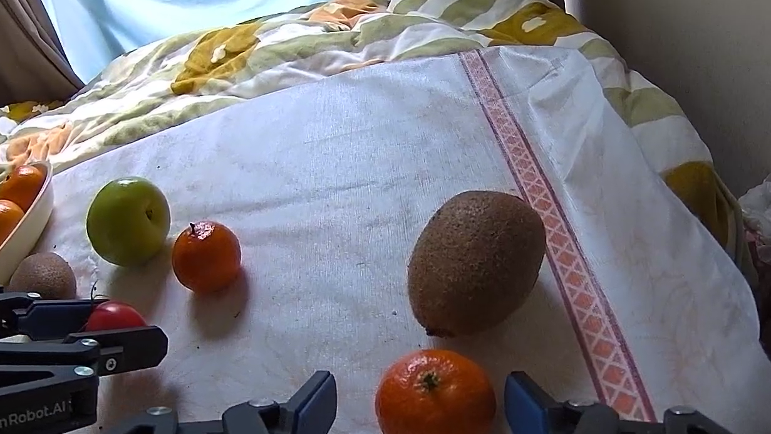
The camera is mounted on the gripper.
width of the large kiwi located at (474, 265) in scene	49 mm.
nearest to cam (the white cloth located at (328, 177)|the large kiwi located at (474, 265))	The large kiwi.
